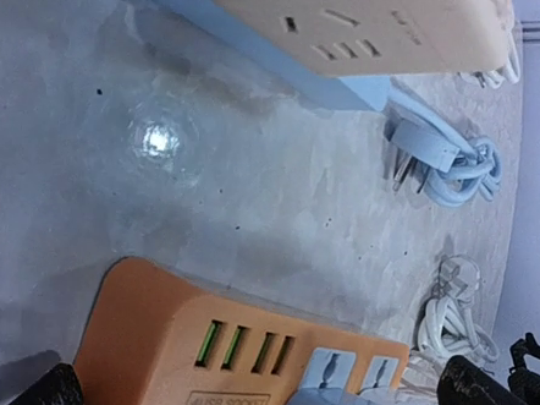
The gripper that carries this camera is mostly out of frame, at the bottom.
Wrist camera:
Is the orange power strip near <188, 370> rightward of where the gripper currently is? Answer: no
